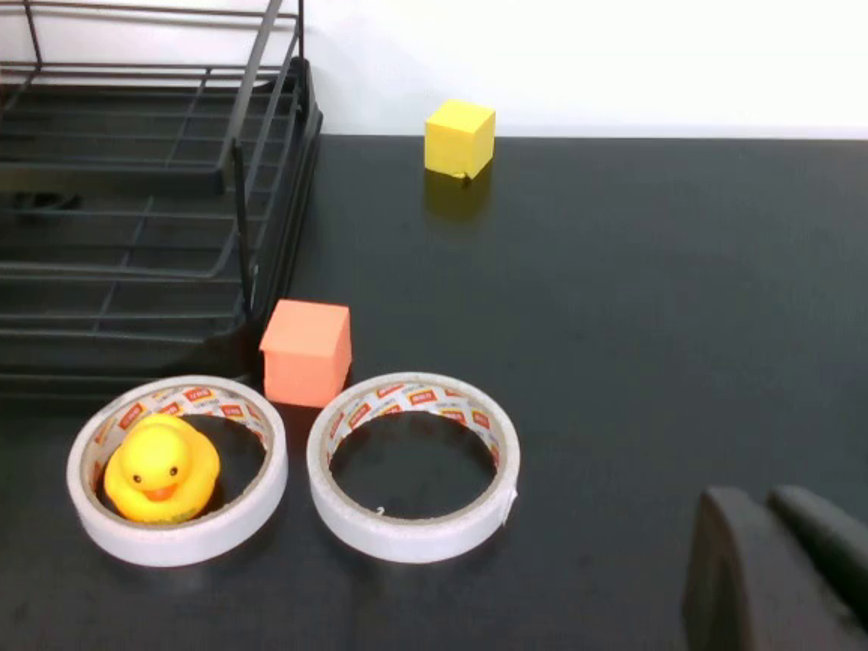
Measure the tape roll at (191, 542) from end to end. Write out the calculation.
Real size ≈ 9.1 cm
Opposite edges: (75, 505), (284, 435)
Size in pixels = √((284 − 75)² + (505 − 435)²) = 220 px
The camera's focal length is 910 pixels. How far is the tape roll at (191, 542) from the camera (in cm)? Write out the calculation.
Depth = focal length × real size / size in pixels = 910 × 9.1 / 220 = 37.6 cm
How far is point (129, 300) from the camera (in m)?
0.480
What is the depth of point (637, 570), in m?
0.381
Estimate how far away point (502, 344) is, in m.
0.486
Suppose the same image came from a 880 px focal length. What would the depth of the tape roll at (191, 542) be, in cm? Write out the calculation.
Depth = focal length × real size / size in pixels = 880 × 9.1 / 220 = 36.4 cm
